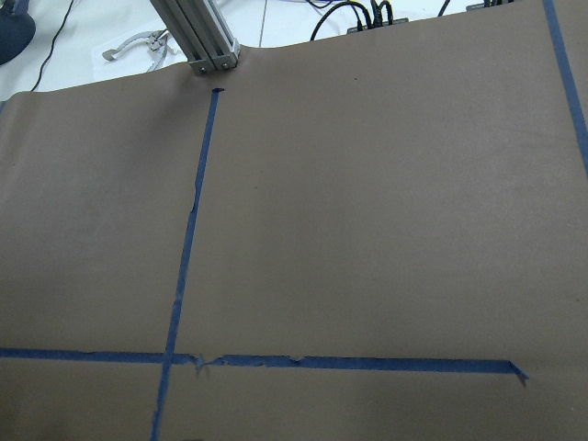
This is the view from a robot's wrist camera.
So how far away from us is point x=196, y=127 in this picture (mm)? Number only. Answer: 545
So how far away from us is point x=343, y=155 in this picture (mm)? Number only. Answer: 462
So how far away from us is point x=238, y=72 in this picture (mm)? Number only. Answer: 564
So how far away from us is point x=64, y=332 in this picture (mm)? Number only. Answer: 467
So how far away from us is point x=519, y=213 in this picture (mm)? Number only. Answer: 381
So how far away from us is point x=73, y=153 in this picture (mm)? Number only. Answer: 592
